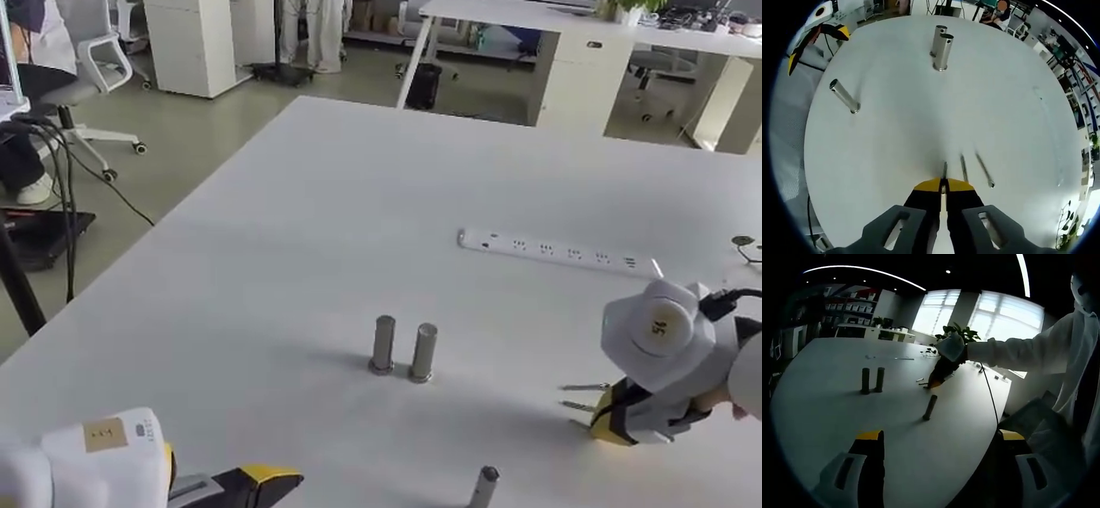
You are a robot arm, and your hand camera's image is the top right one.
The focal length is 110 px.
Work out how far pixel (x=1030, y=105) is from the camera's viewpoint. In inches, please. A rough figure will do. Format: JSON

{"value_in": 7}

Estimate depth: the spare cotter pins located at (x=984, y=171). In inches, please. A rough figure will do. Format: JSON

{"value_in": 5}

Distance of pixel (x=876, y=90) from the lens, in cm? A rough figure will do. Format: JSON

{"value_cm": 15}

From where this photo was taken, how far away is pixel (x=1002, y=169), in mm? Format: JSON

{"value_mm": 134}

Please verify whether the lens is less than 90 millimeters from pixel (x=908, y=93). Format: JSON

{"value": false}

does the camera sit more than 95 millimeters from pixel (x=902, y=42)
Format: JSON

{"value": true}

